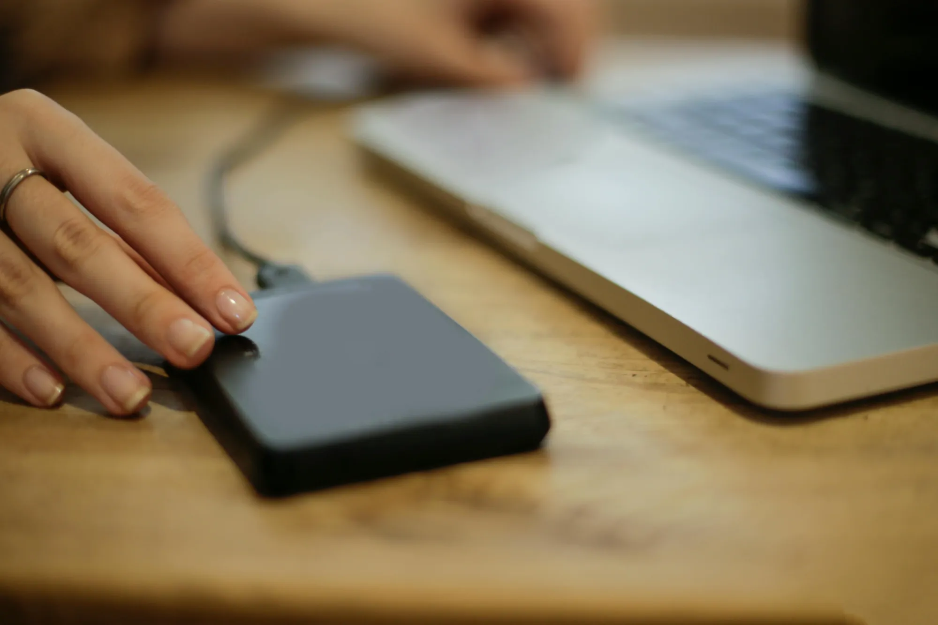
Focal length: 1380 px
the external hard drive camera depth (cm):
34.6
the cable connector depth (cm):
43.4
distance from camera to the point at (71,136) (cm):
39.4
sensor-to-point at (596,339) distance (cm):
41.5
Euclidean the external hard drive at (360,388)–the point at (71,136) (cm):
12.1
camera range to the point at (814,301) (cm):
38.5
